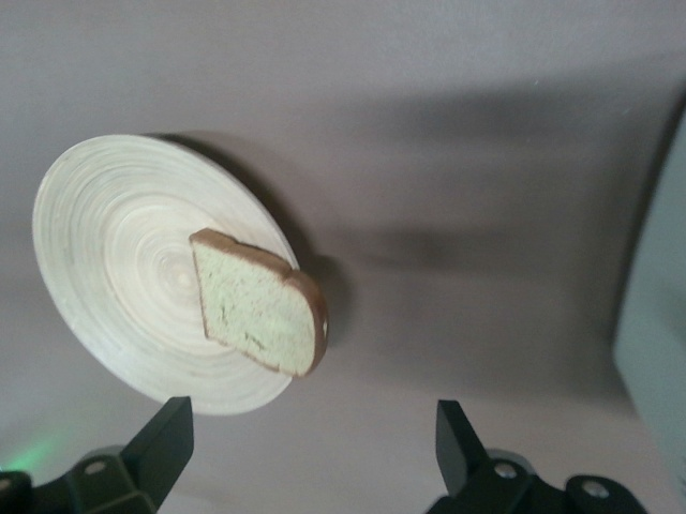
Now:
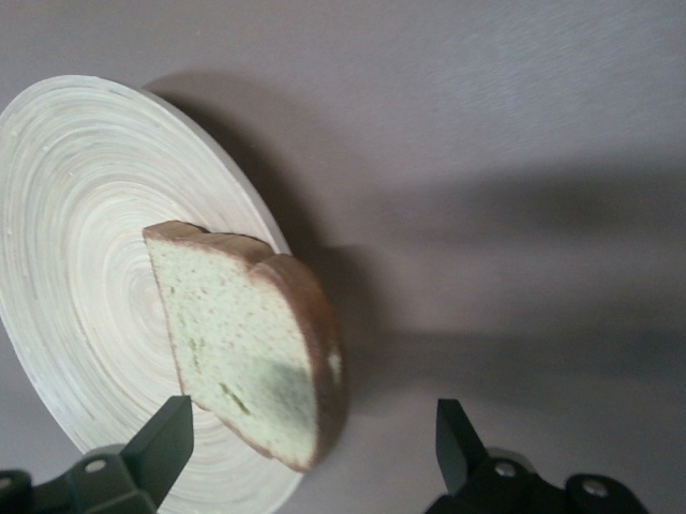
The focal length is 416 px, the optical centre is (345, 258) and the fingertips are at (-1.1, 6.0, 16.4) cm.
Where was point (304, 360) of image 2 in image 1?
[311, 327]
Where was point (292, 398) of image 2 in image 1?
[299, 344]
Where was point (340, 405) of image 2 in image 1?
[324, 346]
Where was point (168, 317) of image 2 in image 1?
[202, 289]
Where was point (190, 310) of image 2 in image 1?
[227, 289]
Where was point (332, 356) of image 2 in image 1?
[324, 324]
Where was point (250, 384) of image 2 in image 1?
[270, 335]
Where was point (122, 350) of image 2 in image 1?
[147, 303]
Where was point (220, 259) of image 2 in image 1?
[261, 269]
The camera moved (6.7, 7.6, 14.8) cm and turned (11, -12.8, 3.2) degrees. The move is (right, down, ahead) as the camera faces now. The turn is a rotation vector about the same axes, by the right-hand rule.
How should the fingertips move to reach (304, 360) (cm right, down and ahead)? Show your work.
Match in image 1: (311, 327)
Lens distortion: small
Corrected for the turn = (311, 327) rotated by (-11, 12.8, -3.2) degrees = (412, 413)
Disparity in x = 412 − 304 = 108 px
Pixels from centre = 412 − 345 = 67 px
Depth = (focal length × move right − pixels from centre × move ahead) ÷ disparity = (416 × 6.7 − 67 × 14.8) ÷ 108 = (2787.2 − 991.6) ÷ 108 = 1795.6 ÷ 108 = 16.6 cm
Right of the camera = (x − centre x) × depth ÷ focal length = (304 − 345) × 16.6 ÷ 416 = -1.6 cm
Down from the camera = (y − centre y) × depth ÷ focal length = (360 − 258) × 16.6 ÷ 416 = 4.1 cm
From the fingertips = (right, down, depth) − fingertips = (-1.6, 4.1, 16.6) − (-1.1, 6.0, 16.4) = (-0.5, -1.9, 0.2) cm
Between the fingers? no
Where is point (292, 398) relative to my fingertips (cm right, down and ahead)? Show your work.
Match in image 1: (299, 344)
Lens distortion: small
Corrected for the turn = (299, 344) rotated by (-11, 12.8, -3.2) degrees = (400, 432)
Disparity in x = 400 − 292 = 108 px
Pixels from centre = 400 − 345 = 55 px
Depth = (focal length × move right − pixels from centre × move ahead) ÷ disparity = (416 × 6.7 − 55 × 14.8) ÷ 108 = (2787.2 − 814) ÷ 108 = 1973.2 ÷ 108 = 18.3 cm
Right of the camera = (x − centre x) × depth ÷ focal length = (292 − 345) × 18.3 ÷ 416 = -2.3 cm
Down from the camera = (y − centre y) × depth ÷ focal length = (398 − 258) × 18.3 ÷ 416 = 6.2 cm
From the fingertips = (right, down, depth) − fingertips = (-2.3, 6.2, 18.3) − (-1.1, 6.0, 16.4) = (-1.2, 0.2, 1.9) cm
Between the fingers? no
